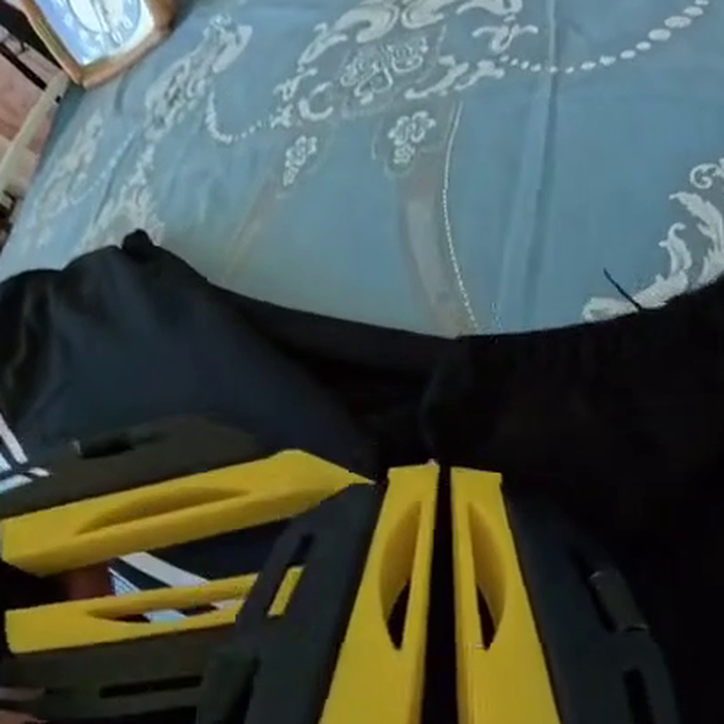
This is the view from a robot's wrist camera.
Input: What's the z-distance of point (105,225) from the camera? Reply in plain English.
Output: Point (105,225) is at a depth of 71.1 centimetres.
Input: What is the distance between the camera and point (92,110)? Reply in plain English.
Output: The depth of point (92,110) is 105.6 centimetres.
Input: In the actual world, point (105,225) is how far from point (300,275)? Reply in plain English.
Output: The distance of point (105,225) from point (300,275) is about 47.6 centimetres.
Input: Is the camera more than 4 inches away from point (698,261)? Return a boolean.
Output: True
